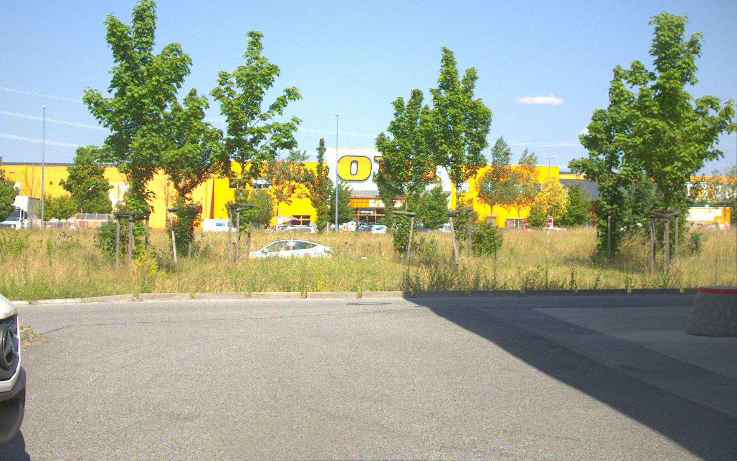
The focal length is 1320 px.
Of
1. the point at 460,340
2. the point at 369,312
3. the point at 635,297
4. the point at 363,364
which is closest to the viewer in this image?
the point at 363,364

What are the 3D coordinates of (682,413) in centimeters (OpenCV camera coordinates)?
(250, 147, 1041)

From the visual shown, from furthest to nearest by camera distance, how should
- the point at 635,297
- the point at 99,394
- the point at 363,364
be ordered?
the point at 635,297
the point at 363,364
the point at 99,394

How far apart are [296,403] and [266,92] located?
2349cm

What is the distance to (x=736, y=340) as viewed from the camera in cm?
1661

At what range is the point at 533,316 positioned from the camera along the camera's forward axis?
2102cm

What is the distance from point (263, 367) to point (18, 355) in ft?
22.1

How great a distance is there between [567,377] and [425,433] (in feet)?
12.7

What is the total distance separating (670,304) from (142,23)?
47.2 feet

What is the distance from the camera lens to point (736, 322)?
16.8 m

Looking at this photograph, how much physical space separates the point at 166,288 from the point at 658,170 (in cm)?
1531

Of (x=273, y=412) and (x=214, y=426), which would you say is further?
(x=273, y=412)

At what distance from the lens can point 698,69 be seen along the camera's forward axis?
31.4m

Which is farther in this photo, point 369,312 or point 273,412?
point 369,312

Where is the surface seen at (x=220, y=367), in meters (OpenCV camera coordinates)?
(-1.49, 1.45, 13.50)

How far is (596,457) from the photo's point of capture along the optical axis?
28.0ft

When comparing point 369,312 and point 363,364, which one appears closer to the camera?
point 363,364

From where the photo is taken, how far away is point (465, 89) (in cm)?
3267

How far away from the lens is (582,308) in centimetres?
2260

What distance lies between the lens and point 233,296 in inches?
1033

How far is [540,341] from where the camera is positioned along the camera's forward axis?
53.6 feet

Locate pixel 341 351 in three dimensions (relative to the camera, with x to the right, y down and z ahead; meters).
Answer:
(-0.28, 1.45, 15.27)

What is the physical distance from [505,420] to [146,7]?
2245cm
